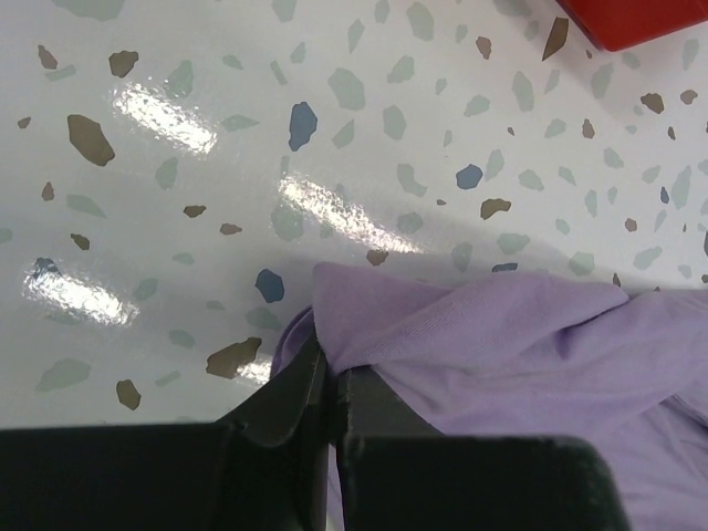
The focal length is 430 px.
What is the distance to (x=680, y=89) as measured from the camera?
0.26m

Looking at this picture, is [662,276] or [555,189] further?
[662,276]

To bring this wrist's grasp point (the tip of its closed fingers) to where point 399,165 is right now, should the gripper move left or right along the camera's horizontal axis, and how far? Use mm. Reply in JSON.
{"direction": "right", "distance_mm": 27}

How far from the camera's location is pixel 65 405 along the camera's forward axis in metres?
0.17

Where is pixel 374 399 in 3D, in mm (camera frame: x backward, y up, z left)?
(-86, -26, -3)

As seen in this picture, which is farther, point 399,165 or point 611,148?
point 611,148

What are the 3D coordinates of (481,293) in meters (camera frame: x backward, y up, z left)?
(-0.185, -0.011, -0.052)

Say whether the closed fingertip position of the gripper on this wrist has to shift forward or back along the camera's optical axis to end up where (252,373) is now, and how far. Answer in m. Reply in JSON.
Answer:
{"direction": "forward", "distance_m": 0.049}

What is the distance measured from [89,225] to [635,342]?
11.18 inches

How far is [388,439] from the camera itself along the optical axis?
33mm

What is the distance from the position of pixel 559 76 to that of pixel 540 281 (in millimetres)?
114

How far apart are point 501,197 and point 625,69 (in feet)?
0.36

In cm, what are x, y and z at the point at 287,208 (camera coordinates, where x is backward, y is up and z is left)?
(-19.4, 2.7, 3.3)

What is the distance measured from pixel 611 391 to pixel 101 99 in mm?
298

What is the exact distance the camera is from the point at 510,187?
9.03 inches

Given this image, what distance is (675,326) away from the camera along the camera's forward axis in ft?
0.83

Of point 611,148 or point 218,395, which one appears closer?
point 218,395

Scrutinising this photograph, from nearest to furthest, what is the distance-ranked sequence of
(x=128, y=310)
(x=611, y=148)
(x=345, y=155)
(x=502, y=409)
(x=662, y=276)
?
(x=128, y=310), (x=345, y=155), (x=502, y=409), (x=611, y=148), (x=662, y=276)

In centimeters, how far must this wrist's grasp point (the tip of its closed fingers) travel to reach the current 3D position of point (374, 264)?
6.9

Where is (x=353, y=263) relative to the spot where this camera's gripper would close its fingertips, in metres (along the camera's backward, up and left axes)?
(-0.059, 0.027, -0.004)

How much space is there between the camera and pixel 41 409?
0.566 ft

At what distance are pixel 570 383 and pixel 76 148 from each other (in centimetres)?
26.4

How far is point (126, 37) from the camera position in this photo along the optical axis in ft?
0.55

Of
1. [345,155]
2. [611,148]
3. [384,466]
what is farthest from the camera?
[611,148]

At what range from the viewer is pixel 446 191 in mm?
218

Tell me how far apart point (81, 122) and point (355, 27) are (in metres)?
0.12

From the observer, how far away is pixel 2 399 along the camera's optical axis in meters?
0.17
